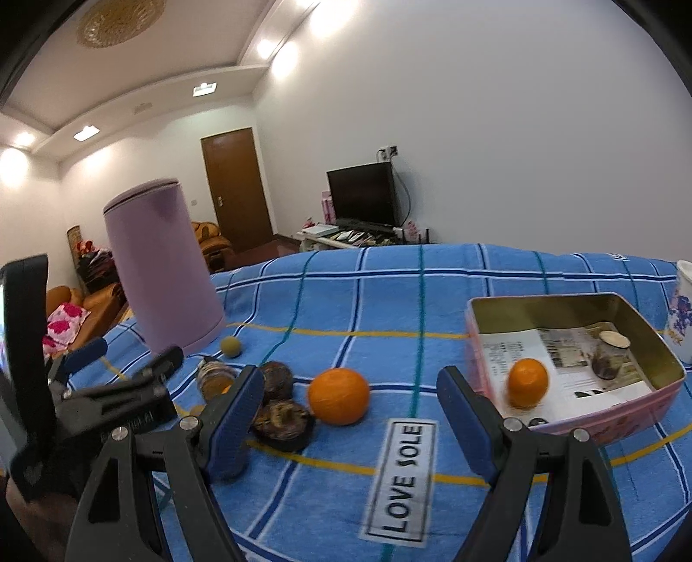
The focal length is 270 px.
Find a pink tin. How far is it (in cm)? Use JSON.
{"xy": [545, 299], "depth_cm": 21.3}
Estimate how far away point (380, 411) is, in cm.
19.2
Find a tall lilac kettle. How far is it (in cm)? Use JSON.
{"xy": [160, 268], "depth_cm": 26.3}
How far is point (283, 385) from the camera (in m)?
0.210
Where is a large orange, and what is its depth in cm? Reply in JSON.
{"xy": [340, 396], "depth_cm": 17.6}
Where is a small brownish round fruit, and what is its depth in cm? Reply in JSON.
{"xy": [230, 346], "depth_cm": 28.1}
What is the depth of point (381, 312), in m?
0.304
